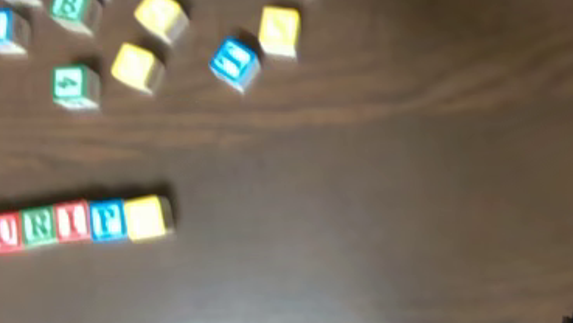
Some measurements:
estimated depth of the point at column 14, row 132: 0.467 m
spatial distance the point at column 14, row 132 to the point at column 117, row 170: 0.105 m
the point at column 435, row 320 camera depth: 0.413 m
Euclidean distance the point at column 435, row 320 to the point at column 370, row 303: 0.055 m
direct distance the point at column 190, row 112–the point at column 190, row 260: 0.131 m
